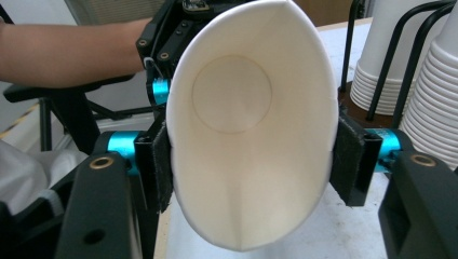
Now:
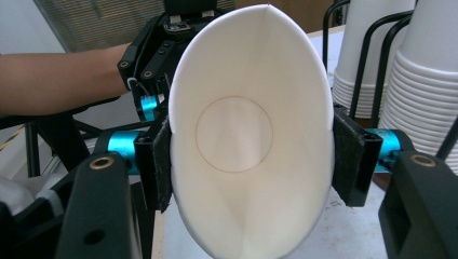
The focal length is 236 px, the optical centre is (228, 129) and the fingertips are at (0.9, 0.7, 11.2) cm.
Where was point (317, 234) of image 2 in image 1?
[327, 230]
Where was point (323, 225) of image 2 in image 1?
[334, 220]
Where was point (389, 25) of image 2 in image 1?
[426, 13]
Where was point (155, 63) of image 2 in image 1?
[171, 44]
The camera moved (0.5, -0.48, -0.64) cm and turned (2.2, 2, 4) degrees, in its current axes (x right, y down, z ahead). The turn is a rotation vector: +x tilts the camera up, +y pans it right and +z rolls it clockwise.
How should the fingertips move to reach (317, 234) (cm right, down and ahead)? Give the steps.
In image 1: (327, 230)
Lens distortion: small
Corrected for the turn = (327, 230) rotated by (-2.2, -2, -4) degrees = (326, 232)
Disparity in x = 326 - 317 = 9 px, too small to triangulate
Estimated depth ≈ 19.5 cm
Right of the camera = (x - centre x) * depth / focal length = (317 - 228) * 19.5 / 236 = 7.4 cm
Down from the camera = (y - centre y) * depth / focal length = (234 - 129) * 19.5 / 236 = 8.7 cm
Offset = (right, down, depth) - fingertips = (7.4, 8.7, 19.5) - (0.9, 0.7, 11.2) = (6.5, 8.0, 8.3) cm
If I closed now, would that point be between the fingertips? no
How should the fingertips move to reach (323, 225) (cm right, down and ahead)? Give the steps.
In image 1: (334, 220)
Lens distortion: small
Corrected for the turn = (334, 220) rotated by (-2.2, -2, -4) degrees = (332, 222)
Disparity in x = 332 - 323 = 9 px, too small to triangulate
Estimated depth ≈ 20.1 cm
Right of the camera = (x - centre x) * depth / focal length = (323 - 228) * 20.1 / 236 = 8.1 cm
Down from the camera = (y - centre y) * depth / focal length = (225 - 129) * 20.1 / 236 = 8.2 cm
Offset = (right, down, depth) - fingertips = (8.1, 8.2, 20.1) - (0.9, 0.7, 11.2) = (7.2, 7.5, 8.9) cm
If I closed now, would that point be between the fingertips? no
